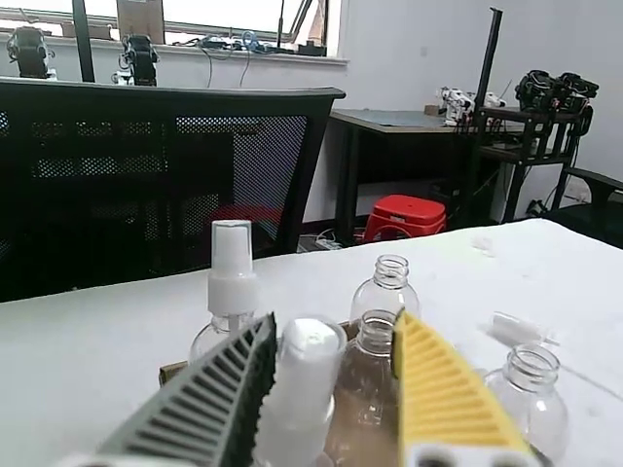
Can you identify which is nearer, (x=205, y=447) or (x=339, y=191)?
(x=205, y=447)

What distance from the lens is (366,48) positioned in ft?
8.407

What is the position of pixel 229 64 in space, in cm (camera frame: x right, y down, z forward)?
(-44.5, -89.5, 231.0)

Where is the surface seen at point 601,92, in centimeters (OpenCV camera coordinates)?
(161.6, -80.0, 246.8)

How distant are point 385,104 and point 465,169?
635mm

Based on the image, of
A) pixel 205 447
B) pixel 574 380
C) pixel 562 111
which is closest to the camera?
pixel 205 447

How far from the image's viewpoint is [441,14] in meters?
2.672

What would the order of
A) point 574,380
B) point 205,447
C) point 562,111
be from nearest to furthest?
point 205,447, point 574,380, point 562,111

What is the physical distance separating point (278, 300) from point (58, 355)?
21.0 centimetres

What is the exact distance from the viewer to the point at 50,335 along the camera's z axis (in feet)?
1.279

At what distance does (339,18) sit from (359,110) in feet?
1.676

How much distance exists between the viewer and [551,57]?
268.4 centimetres

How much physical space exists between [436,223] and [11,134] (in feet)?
5.897

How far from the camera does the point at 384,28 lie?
2566mm

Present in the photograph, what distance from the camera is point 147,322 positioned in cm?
40.9

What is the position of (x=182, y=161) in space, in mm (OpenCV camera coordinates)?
(-186, -105, 621)

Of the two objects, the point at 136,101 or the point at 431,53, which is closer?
the point at 136,101

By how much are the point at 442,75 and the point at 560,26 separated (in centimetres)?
71.2

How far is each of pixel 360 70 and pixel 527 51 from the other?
3.654 feet

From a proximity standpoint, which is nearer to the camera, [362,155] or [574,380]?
[574,380]

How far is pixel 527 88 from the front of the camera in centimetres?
215.8

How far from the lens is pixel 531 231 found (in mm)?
744

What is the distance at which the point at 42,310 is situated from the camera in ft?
1.406
